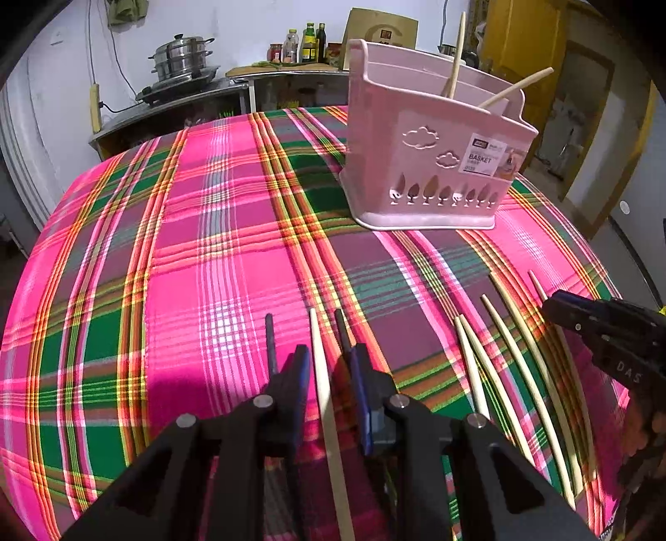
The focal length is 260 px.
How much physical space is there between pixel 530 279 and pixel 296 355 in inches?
7.95

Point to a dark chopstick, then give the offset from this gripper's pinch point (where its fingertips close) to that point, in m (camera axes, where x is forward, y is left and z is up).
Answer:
(271,341), offset (0.003, 0.031, 0.005)

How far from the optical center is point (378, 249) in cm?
17.9

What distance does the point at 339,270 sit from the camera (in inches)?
6.54

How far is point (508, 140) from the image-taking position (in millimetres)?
132

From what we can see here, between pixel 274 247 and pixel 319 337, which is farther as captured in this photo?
pixel 274 247

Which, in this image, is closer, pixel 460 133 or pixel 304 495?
pixel 304 495

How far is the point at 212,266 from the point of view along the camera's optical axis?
163 millimetres

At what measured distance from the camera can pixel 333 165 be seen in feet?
0.822

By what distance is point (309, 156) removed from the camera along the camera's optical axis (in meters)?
0.263

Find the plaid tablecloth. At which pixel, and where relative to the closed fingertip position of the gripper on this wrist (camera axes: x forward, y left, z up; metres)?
[208,250], offset (0.041, 0.088, 0.061)

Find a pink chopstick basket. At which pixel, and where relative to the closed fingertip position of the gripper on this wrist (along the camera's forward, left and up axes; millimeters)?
(433, 167), offset (24, -73, 118)

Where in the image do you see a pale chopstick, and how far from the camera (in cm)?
(323,387), 12.0 cm

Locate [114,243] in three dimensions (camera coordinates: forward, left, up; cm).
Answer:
(17.4, 20.1, 4.0)

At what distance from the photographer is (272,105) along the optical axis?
3.418 feet

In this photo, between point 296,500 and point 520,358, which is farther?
point 520,358

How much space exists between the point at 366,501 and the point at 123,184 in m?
0.405

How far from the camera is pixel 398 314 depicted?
0.149 metres

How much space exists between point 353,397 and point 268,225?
0.137m

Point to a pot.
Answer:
(179, 58)

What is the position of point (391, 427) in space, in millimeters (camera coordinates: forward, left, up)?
(67, -19, -43)

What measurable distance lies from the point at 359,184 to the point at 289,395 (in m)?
0.159
